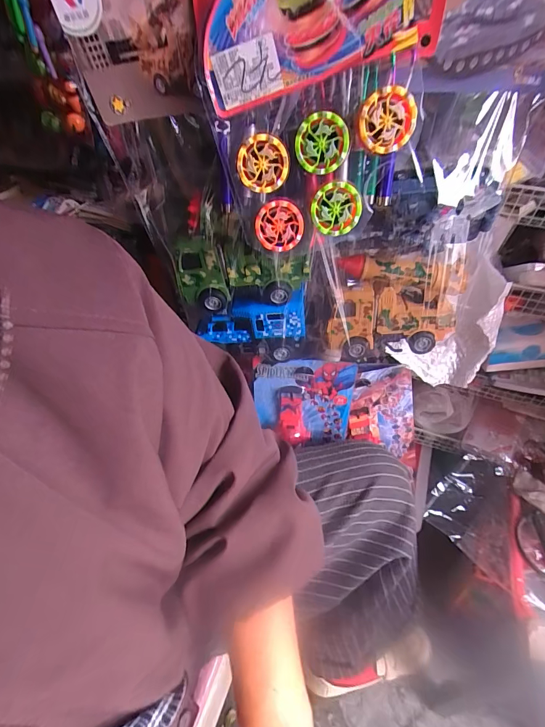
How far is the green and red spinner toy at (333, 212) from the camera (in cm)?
30.4
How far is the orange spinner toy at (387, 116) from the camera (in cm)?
27.2
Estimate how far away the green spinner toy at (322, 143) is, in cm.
28.1
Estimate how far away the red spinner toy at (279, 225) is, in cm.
31.7
